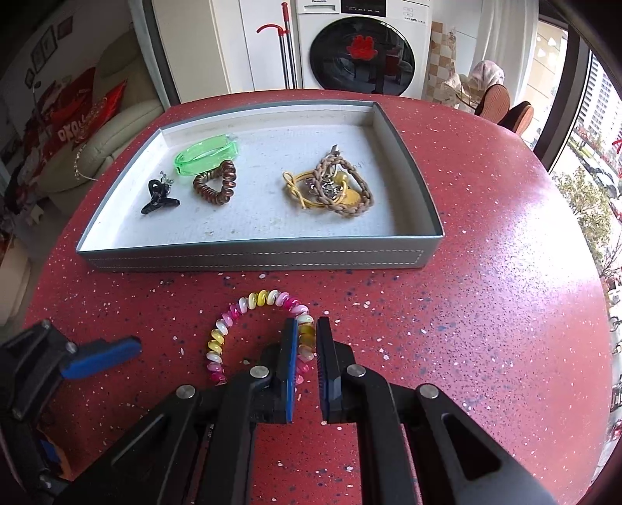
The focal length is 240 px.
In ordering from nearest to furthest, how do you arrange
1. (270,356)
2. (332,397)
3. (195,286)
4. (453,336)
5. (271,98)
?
(332,397) → (270,356) → (453,336) → (195,286) → (271,98)

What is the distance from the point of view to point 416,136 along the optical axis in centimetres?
24.8

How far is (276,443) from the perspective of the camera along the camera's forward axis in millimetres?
105

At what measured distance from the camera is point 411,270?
0.154m

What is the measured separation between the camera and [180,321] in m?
0.145

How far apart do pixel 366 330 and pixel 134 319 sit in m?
0.168

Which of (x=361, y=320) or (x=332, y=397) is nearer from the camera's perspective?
(x=332, y=397)

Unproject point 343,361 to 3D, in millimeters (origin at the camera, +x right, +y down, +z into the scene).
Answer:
(15, 38, 88)

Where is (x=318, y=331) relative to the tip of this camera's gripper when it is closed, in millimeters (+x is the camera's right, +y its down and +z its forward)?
(5, -5, -18)

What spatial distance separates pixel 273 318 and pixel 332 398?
79 millimetres

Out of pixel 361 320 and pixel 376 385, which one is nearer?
pixel 376 385

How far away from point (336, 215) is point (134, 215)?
0.678 ft

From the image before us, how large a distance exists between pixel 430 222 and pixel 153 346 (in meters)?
0.205

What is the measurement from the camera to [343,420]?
0.220ft

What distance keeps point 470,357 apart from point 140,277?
0.253 metres

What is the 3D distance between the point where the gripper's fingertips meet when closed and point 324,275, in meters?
0.042

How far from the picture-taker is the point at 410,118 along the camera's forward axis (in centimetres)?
27.7

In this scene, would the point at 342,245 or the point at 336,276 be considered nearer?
the point at 342,245

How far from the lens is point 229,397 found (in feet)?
0.214

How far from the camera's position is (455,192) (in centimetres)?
19.3

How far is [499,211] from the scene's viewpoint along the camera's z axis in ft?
0.588

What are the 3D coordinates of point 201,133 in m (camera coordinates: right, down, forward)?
(-0.137, -0.175, 0.263)

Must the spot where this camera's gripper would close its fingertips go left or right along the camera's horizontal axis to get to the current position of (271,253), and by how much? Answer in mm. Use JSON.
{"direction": "left", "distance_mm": 20}

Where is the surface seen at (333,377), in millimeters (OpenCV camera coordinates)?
(10, 39, 77)

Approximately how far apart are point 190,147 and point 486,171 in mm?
354

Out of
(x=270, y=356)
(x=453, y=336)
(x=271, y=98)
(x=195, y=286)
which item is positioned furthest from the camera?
(x=271, y=98)

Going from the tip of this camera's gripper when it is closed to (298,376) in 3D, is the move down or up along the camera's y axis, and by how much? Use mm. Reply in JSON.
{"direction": "down", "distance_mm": 25}
